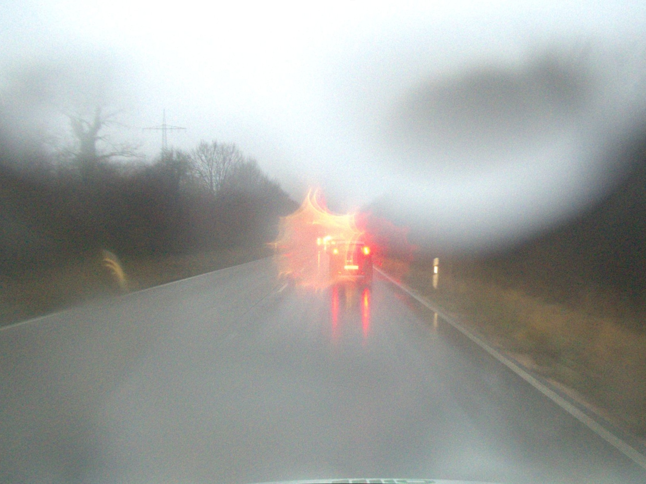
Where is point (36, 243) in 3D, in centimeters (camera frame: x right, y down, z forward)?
(-939, 6, 2184)

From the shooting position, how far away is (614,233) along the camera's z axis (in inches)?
671

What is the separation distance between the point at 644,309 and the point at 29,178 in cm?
1862

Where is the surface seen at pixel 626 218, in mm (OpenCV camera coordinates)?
(7816, -576, 16471)

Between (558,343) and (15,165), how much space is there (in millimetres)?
17921

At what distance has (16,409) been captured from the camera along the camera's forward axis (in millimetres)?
6096

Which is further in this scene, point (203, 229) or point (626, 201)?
point (203, 229)

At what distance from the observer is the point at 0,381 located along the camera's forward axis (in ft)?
23.4

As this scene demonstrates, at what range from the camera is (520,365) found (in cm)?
803

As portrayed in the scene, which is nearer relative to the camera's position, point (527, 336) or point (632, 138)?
point (527, 336)

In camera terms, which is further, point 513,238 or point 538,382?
point 513,238

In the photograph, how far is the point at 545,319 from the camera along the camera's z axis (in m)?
10.7

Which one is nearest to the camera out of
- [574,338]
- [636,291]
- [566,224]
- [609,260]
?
[574,338]

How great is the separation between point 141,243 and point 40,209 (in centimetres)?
1098

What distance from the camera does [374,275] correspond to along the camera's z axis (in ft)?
77.6

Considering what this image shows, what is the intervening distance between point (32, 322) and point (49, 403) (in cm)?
622

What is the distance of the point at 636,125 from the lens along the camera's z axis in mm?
22906

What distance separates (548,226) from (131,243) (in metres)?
18.6

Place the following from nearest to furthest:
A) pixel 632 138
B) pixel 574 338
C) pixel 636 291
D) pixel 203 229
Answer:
pixel 574 338, pixel 636 291, pixel 632 138, pixel 203 229

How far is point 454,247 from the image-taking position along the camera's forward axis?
1891 centimetres

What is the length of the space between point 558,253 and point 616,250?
4517 mm

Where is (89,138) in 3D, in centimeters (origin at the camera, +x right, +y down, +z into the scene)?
(-1159, -493, 3285)

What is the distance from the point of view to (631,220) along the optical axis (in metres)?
14.9
